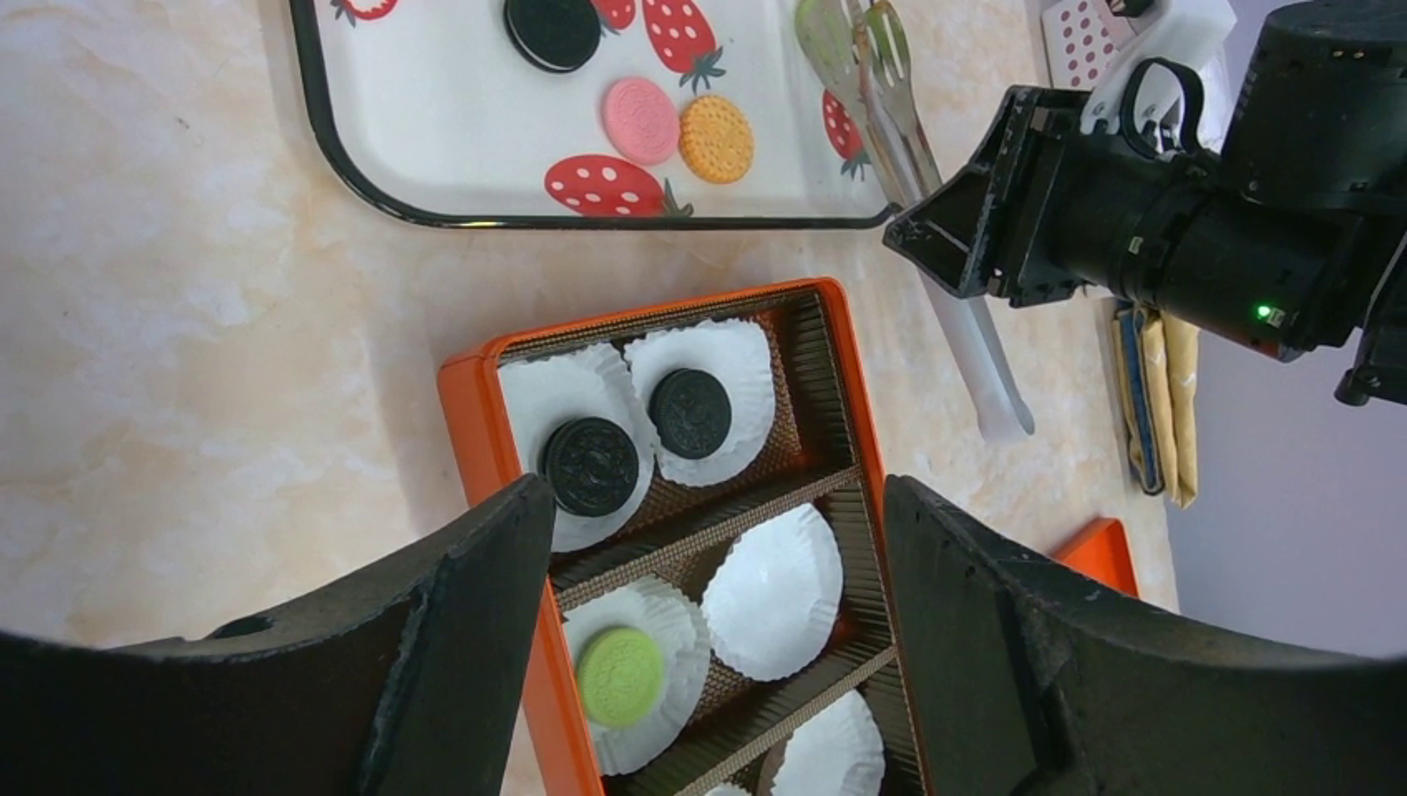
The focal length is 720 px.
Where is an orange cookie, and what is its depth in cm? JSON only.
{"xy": [715, 131], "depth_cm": 39.5}
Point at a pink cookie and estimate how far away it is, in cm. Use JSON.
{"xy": [637, 108], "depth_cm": 37.1}
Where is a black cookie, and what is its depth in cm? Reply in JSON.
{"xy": [691, 410], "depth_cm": 36.8}
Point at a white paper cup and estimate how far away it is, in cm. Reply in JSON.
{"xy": [778, 579], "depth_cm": 40.2}
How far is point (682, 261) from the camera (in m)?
0.391
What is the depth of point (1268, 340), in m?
0.270
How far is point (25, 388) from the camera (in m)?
0.228
